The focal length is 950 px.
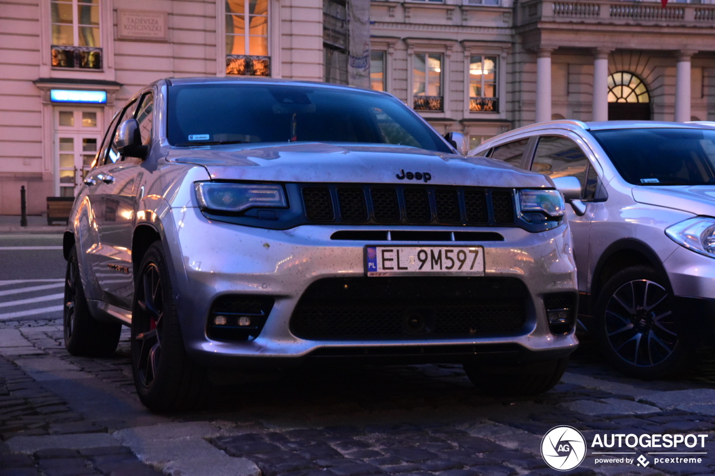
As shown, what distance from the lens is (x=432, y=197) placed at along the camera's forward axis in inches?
157

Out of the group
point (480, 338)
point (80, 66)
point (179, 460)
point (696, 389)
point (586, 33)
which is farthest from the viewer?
point (586, 33)

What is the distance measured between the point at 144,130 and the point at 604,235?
2.80 m

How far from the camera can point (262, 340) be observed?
3.79 metres

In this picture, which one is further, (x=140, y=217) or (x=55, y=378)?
(x=55, y=378)

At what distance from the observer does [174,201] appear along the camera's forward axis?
13.3 ft

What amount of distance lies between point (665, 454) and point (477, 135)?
3549 centimetres

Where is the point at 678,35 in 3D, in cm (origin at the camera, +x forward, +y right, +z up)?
(3903, 1324, 835)

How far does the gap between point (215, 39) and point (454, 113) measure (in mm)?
12815

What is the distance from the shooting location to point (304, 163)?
3.94 m

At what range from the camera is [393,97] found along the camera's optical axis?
593 centimetres

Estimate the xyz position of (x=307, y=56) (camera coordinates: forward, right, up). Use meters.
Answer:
(29.22, -1.54, 5.61)

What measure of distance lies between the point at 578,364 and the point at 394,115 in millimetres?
2025

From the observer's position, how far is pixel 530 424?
13.4 feet

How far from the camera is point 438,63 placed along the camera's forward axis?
38.5m

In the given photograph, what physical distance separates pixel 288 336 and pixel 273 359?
0.36 feet

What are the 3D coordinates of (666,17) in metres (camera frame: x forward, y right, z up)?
(38.66, 12.59, 9.00)

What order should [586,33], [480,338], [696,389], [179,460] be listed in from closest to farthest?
[179,460], [480,338], [696,389], [586,33]

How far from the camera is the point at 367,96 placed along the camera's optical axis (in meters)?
5.62

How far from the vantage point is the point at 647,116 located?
40938mm

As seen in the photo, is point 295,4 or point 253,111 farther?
point 295,4

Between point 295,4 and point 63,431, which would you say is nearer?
point 63,431

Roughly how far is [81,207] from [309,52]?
933 inches
